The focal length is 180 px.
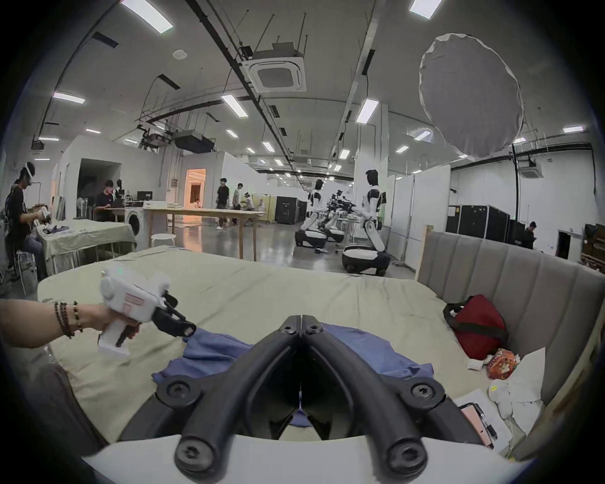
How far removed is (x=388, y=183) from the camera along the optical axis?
13.031ft

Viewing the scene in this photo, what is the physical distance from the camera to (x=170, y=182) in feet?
19.501

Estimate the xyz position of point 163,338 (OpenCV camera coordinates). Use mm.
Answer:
(-370, 255, 332)

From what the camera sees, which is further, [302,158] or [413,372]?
[302,158]

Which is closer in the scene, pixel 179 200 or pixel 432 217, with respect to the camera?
pixel 432 217

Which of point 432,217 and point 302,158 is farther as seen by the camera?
point 302,158

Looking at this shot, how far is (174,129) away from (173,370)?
333.33 inches

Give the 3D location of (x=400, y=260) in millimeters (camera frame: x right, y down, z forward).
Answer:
(1904, 363, 3153)

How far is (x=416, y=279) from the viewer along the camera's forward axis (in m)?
1.012

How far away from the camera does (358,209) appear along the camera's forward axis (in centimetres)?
227.3

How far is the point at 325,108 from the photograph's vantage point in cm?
559.5

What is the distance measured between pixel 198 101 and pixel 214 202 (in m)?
4.205

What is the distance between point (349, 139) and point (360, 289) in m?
7.207

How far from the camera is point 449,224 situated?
3481 millimetres

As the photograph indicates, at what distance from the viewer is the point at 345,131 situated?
6243mm

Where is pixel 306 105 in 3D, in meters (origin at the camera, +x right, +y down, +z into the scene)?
(0.158, -5.268, 5.562)

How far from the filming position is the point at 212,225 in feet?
20.701

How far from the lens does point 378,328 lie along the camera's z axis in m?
0.520

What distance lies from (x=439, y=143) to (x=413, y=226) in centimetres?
622.4

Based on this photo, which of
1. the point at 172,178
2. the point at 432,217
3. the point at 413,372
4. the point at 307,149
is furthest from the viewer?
the point at 307,149

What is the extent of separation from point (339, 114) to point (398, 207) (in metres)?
4.958

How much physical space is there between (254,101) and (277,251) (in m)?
3.810

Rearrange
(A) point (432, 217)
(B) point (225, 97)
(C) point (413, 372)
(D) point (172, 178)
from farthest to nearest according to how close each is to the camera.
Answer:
(D) point (172, 178)
(B) point (225, 97)
(A) point (432, 217)
(C) point (413, 372)
